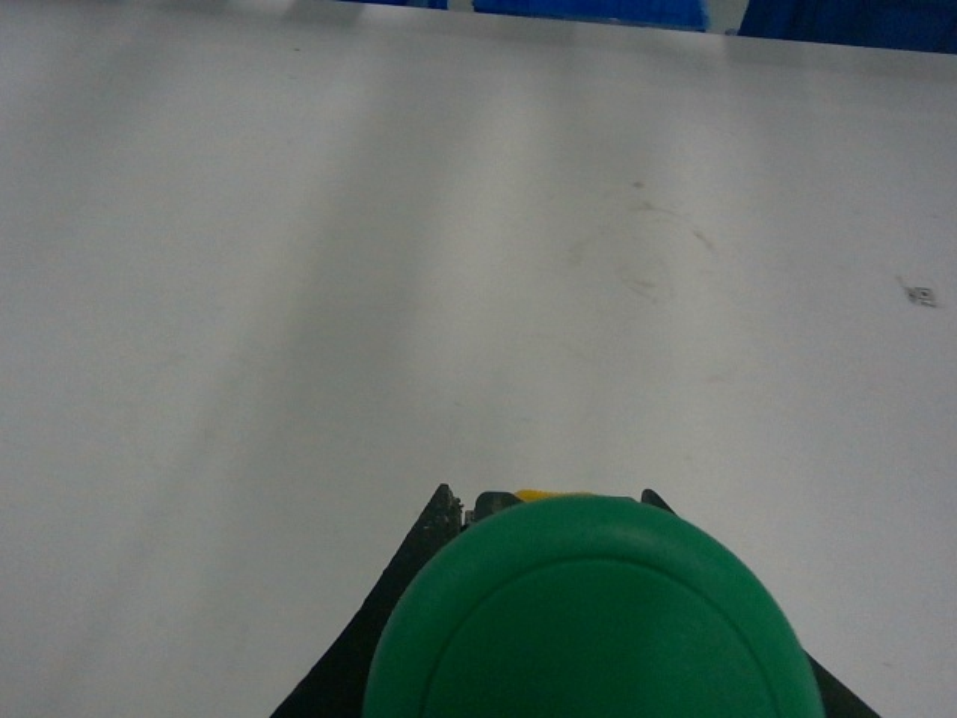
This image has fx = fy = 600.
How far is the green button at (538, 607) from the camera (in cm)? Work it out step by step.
True size ≈ 4.1 cm
Opposite edges: (395, 607), (779, 607)
Size in pixels = 779 - 395 = 384 px
Distance from the camera = focal length * true size / size in pixels = 600 * 4.1 / 384 = 6.4 cm
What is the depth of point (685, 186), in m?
0.36
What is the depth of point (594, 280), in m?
0.32
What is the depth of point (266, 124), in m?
0.38
